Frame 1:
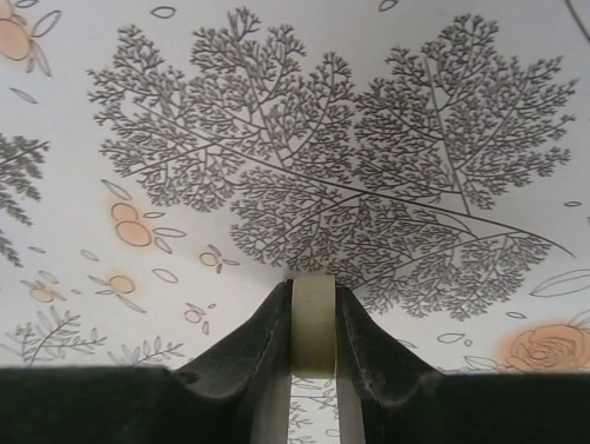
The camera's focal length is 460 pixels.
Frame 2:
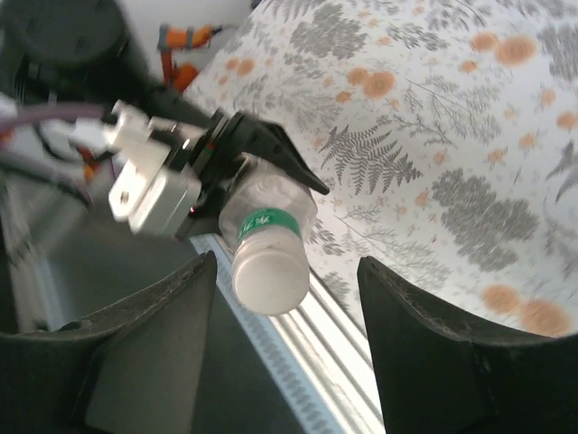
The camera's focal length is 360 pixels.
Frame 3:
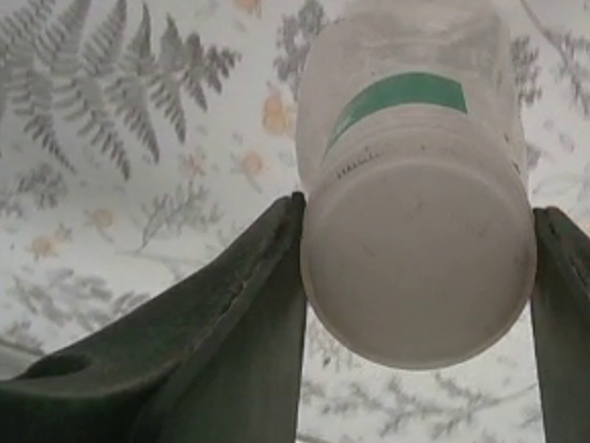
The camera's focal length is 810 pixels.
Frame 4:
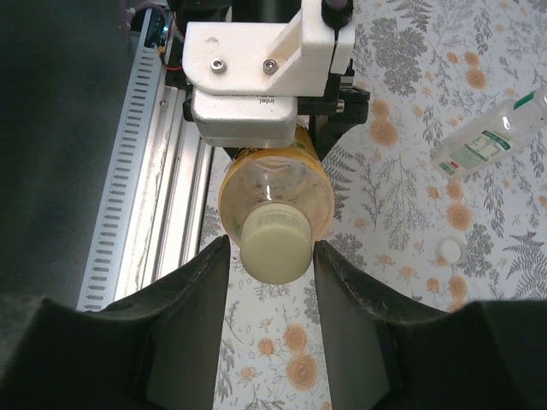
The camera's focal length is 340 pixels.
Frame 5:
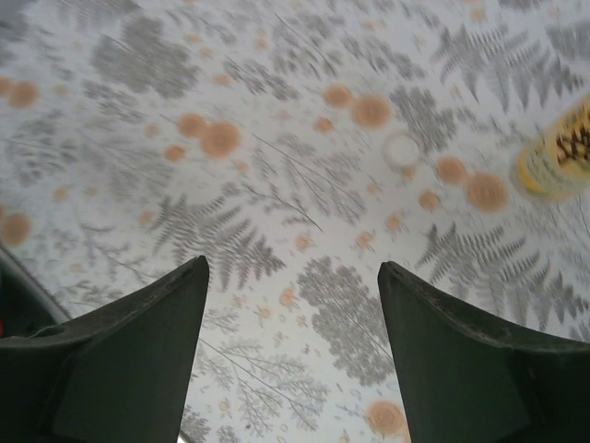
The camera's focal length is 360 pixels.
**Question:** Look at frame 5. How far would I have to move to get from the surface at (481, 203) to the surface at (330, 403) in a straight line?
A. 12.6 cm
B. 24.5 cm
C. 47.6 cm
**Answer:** B. 24.5 cm

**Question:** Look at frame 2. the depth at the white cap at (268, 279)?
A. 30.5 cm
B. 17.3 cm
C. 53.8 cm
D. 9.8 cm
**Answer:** B. 17.3 cm

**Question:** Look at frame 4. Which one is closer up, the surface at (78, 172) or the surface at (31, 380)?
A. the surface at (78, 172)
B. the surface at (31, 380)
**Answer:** B. the surface at (31, 380)

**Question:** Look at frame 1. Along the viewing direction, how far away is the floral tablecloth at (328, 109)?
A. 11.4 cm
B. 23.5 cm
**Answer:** A. 11.4 cm

